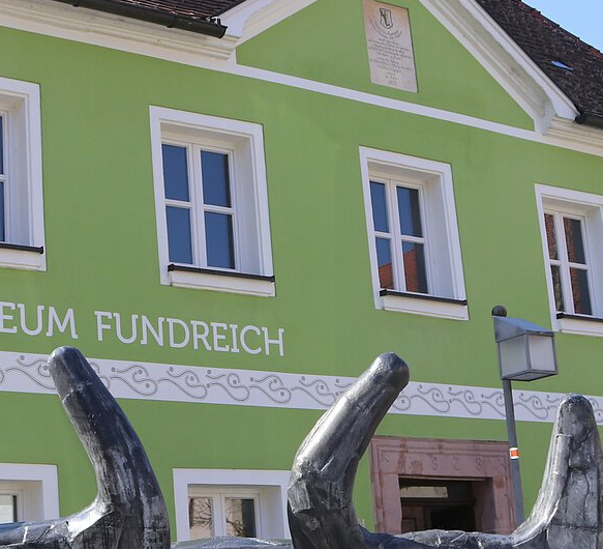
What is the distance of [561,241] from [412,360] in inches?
112

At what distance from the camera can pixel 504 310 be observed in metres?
11.1

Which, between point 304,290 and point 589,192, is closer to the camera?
point 304,290

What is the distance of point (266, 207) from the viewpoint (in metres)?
12.0

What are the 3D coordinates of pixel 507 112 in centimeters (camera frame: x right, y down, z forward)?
(212, -168, 1439)

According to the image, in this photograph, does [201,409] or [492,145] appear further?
[492,145]

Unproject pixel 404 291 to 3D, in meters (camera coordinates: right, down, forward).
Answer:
(0.96, 0.16, 12.84)

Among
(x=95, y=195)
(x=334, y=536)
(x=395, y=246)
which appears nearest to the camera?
(x=334, y=536)

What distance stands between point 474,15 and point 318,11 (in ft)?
6.44

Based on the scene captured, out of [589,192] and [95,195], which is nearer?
[95,195]

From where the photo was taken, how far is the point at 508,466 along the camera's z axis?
1294 cm

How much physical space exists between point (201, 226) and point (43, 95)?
1782 millimetres

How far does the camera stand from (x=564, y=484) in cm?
403

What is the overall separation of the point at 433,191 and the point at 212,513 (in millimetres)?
4267

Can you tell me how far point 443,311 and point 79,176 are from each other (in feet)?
12.8

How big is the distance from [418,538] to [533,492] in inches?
368

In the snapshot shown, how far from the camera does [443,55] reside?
46.5 feet

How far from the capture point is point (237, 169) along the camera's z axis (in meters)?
12.2

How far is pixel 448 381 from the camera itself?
12.7 meters

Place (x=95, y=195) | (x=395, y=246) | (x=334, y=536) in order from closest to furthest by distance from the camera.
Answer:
(x=334, y=536) < (x=95, y=195) < (x=395, y=246)

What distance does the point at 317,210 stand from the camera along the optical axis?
1234 centimetres

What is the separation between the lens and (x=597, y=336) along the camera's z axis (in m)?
14.3

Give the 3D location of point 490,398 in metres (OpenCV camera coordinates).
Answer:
(1.78, 1.17, 13.04)
